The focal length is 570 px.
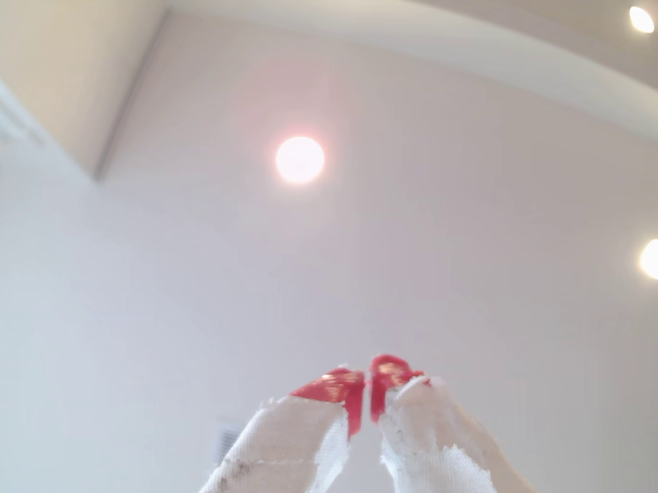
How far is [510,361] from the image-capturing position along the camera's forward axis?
0.790 meters

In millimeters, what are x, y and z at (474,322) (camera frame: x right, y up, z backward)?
(213, -110, -800)

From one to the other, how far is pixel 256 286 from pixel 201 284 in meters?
0.080

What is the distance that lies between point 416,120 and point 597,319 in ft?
1.410

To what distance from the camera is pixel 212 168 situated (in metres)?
0.834

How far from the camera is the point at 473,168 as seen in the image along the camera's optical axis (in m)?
0.837

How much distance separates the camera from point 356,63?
864 millimetres

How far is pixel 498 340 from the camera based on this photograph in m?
0.795

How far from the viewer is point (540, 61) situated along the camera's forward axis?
0.790 meters

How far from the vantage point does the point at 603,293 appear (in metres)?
0.809

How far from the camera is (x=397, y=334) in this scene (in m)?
0.796

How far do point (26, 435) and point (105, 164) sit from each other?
47.7 cm

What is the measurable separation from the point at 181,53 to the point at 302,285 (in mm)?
439

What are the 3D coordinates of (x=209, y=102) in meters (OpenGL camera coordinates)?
(-0.187, 0.228, -0.851)

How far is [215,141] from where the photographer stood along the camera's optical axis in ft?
2.760

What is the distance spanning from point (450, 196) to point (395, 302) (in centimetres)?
18.1

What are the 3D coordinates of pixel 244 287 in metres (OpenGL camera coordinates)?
(-0.121, -0.059, -0.805)

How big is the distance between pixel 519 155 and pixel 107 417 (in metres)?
0.764
